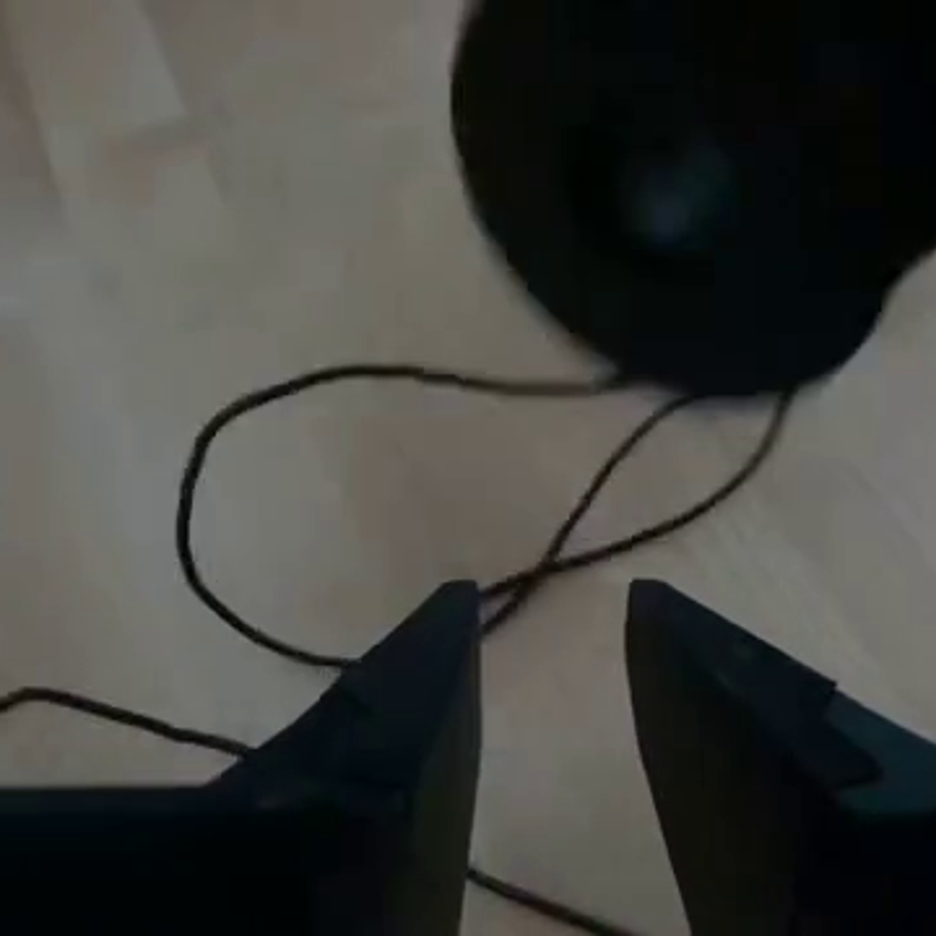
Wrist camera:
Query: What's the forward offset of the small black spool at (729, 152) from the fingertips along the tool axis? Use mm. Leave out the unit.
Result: 11
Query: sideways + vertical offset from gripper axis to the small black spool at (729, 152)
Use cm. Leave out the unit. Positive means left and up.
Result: (-2.0, 5.6)
